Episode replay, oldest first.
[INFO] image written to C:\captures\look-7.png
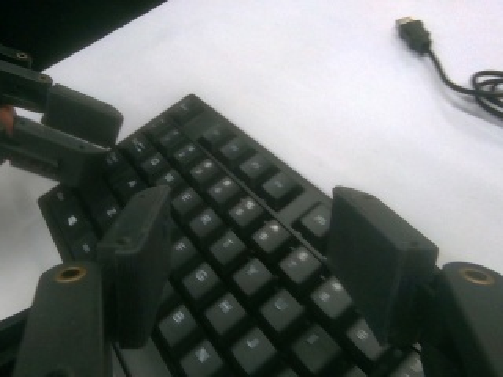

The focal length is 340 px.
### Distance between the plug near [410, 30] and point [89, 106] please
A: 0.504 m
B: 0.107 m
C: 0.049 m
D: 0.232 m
D

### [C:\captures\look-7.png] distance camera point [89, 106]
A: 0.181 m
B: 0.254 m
A

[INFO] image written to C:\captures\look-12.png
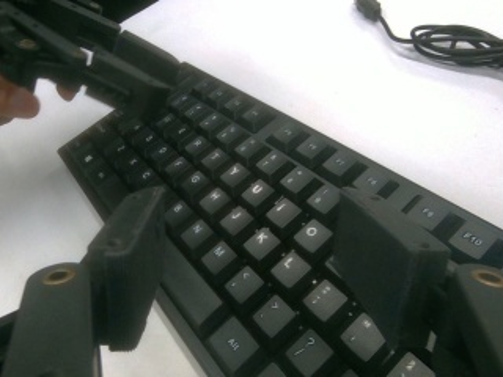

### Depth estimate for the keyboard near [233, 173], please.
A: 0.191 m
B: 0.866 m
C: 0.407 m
A

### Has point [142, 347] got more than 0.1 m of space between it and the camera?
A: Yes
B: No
A

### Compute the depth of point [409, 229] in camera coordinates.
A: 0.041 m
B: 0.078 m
B

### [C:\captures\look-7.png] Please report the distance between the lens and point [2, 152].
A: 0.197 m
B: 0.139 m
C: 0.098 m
B

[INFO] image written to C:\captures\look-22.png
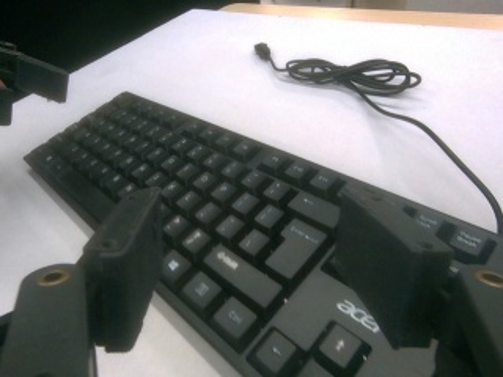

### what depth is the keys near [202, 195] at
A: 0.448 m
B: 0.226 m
B

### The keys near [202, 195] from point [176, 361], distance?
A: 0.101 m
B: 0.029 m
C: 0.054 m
A

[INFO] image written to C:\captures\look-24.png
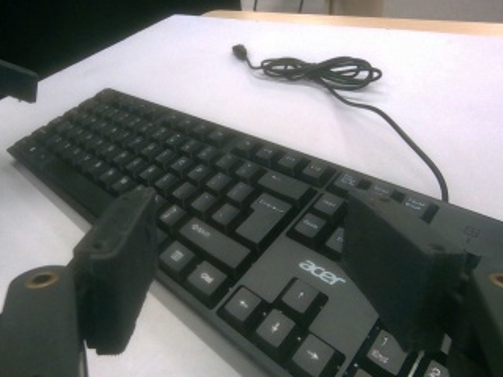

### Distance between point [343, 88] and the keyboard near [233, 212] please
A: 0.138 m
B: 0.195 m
B

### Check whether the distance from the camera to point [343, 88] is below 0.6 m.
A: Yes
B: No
A

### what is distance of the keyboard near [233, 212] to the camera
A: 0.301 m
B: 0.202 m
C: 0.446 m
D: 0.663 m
B

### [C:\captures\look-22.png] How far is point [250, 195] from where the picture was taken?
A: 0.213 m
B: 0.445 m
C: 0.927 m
A

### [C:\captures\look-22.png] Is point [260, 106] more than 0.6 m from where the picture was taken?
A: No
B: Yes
A

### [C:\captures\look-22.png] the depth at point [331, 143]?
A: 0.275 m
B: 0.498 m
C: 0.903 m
A

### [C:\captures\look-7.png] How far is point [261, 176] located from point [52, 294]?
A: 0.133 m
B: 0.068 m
A

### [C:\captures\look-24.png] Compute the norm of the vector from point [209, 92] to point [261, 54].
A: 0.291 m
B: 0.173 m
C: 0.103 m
C

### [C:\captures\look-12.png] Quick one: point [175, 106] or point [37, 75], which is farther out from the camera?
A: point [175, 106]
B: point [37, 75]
A

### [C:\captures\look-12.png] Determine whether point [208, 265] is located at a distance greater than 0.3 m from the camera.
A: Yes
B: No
B

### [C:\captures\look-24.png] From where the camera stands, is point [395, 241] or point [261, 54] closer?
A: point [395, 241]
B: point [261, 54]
A

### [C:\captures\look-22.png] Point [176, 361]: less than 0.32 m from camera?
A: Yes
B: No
A

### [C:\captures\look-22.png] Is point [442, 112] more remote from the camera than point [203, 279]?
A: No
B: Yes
B

